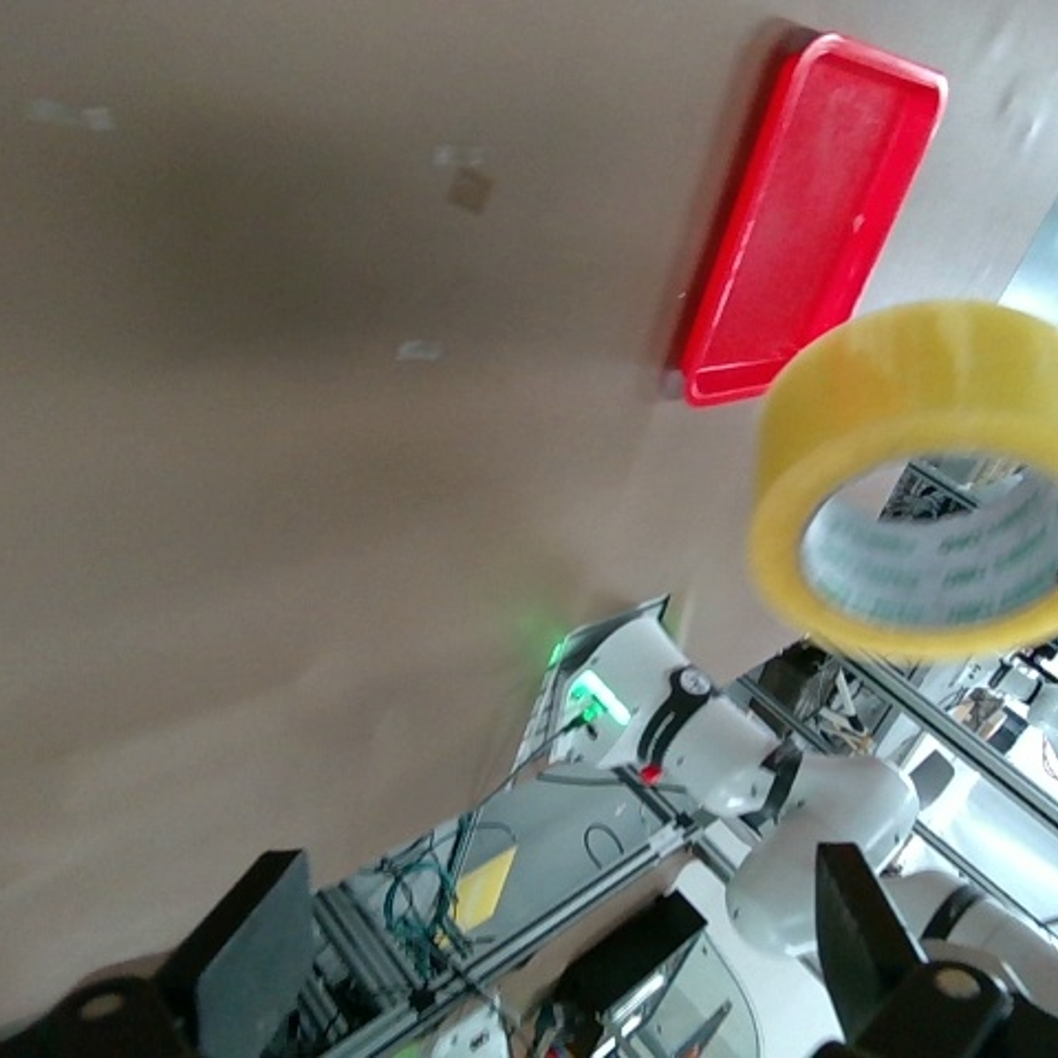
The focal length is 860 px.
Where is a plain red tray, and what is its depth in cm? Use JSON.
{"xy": [847, 126], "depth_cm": 78.2}
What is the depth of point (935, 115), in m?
0.83
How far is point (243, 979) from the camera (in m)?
0.12
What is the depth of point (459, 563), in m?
0.76
